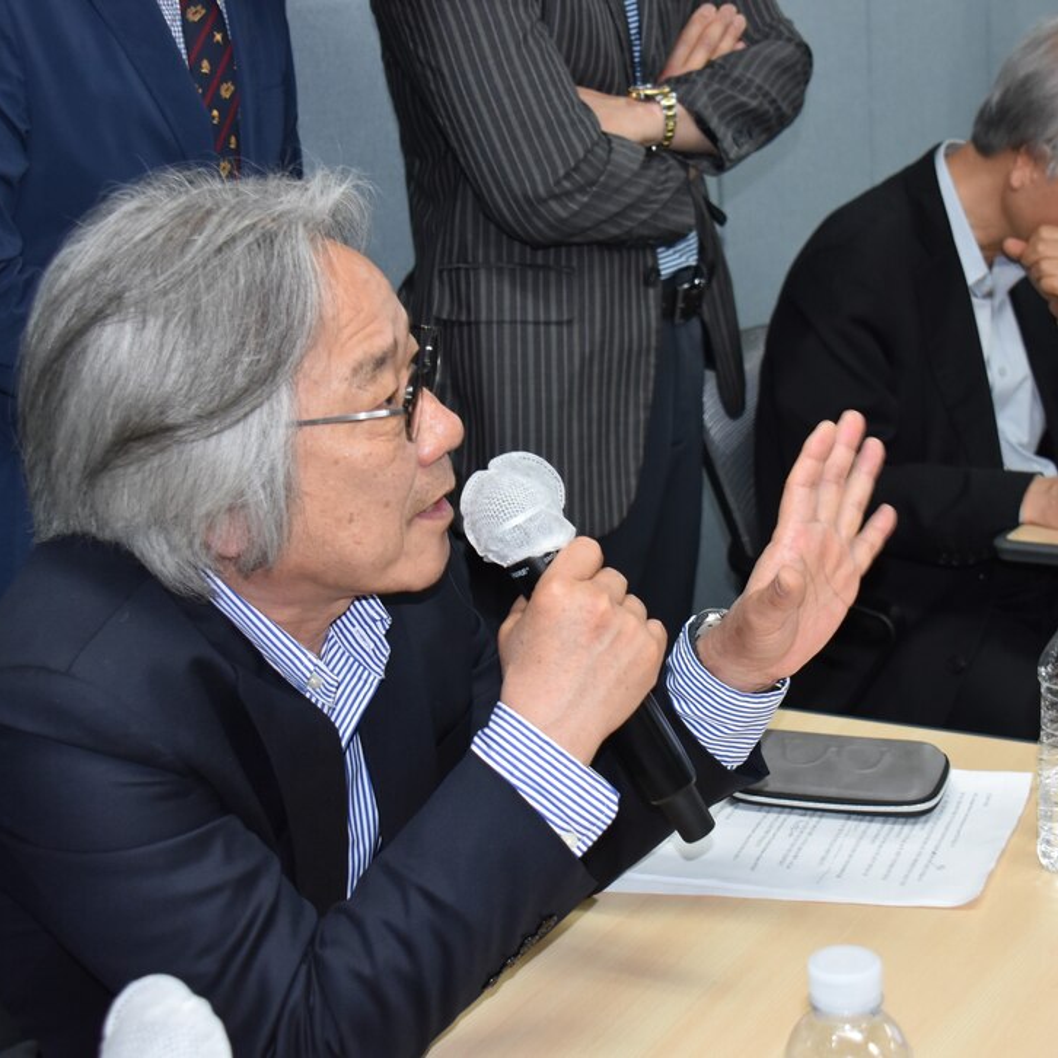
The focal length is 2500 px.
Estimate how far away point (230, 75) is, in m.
2.053
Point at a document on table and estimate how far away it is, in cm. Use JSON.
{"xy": [847, 853], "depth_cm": 165.1}
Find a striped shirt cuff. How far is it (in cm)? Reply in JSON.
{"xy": [548, 777], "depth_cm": 150.0}
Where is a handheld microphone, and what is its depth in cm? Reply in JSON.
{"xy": [526, 551], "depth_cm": 157.6}
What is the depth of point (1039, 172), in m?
2.506
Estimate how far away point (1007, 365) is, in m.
2.674
